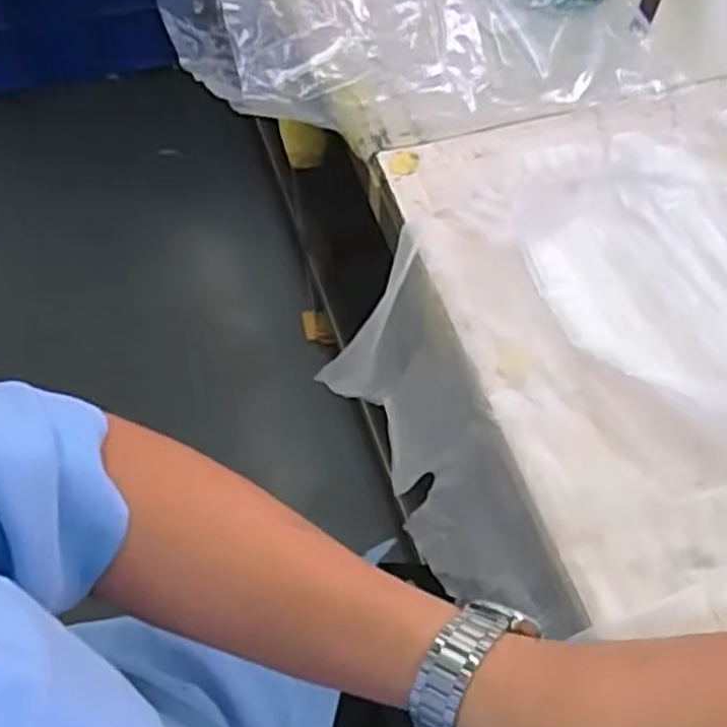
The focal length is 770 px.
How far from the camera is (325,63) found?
53.1 cm

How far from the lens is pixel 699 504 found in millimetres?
387

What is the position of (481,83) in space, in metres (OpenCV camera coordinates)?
(0.093, -0.211, 0.608)

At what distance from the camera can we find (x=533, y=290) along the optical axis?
481 millimetres

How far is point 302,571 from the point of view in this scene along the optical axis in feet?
1.055

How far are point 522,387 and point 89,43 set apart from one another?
168.4 cm

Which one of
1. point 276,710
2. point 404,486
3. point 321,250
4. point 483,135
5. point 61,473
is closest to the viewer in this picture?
point 61,473

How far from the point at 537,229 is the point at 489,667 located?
322mm

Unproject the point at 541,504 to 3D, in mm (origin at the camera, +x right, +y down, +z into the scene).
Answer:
(99, 78, 408)

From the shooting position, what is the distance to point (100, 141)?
2.062m

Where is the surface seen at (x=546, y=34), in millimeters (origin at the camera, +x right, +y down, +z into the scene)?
(150, -261, 637)

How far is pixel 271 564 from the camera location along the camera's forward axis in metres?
0.326

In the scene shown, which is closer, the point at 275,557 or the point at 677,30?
the point at 275,557

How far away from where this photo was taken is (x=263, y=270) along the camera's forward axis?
202.2 centimetres

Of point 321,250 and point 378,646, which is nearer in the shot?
point 378,646

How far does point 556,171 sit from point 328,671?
375 mm

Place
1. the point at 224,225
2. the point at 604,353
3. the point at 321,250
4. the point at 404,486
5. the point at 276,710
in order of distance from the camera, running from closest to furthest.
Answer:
the point at 276,710 → the point at 604,353 → the point at 404,486 → the point at 321,250 → the point at 224,225

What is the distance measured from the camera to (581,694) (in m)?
0.266

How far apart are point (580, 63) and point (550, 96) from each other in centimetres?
4.7

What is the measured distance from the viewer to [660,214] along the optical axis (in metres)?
0.522

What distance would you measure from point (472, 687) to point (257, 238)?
180.9 centimetres

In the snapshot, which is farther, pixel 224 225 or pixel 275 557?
pixel 224 225

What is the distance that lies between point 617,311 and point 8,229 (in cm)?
198.1
